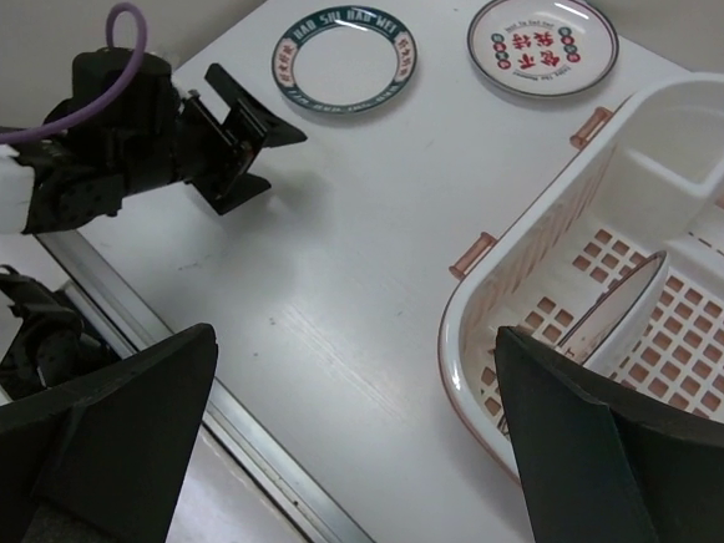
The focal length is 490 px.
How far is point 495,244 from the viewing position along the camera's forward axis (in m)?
0.385

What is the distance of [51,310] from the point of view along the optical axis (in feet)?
1.407

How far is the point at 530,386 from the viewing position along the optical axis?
115mm

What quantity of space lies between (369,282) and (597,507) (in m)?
0.476

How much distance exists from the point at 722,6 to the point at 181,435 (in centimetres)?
72.8

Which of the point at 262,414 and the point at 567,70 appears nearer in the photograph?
the point at 262,414

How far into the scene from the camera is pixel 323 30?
0.708m

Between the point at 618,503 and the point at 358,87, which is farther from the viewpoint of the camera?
the point at 358,87

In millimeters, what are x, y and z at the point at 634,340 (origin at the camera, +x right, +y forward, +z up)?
(188, 330, -48)

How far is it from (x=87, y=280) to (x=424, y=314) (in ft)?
1.319

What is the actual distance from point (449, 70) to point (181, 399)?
0.647 metres

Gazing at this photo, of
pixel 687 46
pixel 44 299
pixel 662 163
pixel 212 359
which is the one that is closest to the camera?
pixel 212 359

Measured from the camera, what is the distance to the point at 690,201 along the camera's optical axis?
1.484ft

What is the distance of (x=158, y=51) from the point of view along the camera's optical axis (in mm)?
699

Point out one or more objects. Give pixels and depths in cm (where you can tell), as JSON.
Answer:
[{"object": "red-character plate", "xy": [542, 42], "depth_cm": 66.7}, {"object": "dish rack", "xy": [471, 304], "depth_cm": 38.4}, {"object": "white plate", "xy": [613, 308]}, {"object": "teal-rimmed plate", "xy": [345, 59], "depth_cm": 68.5}]

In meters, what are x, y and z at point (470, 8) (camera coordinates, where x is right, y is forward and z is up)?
(0.160, 0.712, 0.388)

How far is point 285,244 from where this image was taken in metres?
0.583

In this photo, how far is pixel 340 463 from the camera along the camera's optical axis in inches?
18.90
